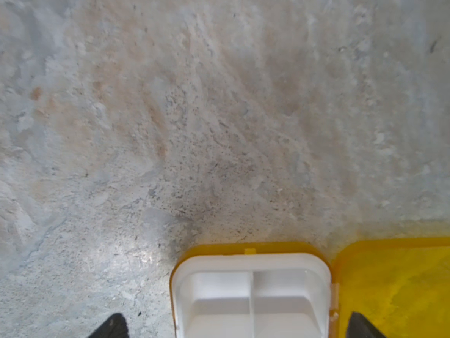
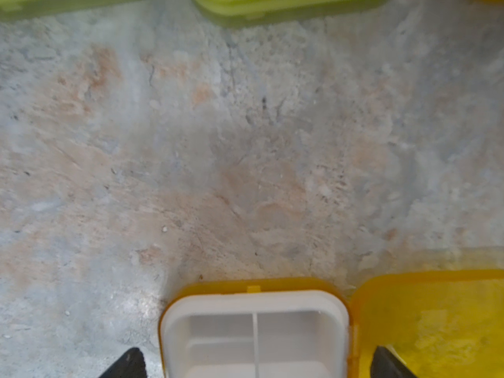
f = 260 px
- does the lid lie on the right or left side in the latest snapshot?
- Right.
